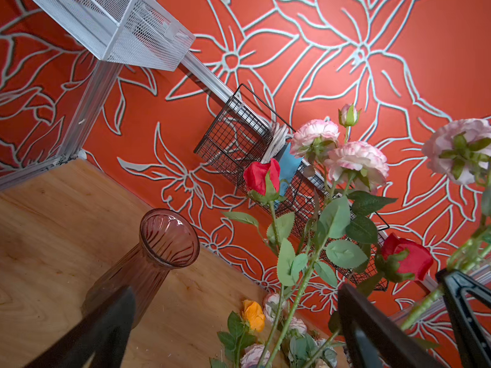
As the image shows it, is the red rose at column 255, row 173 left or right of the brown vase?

Right

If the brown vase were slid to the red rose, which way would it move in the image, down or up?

Up

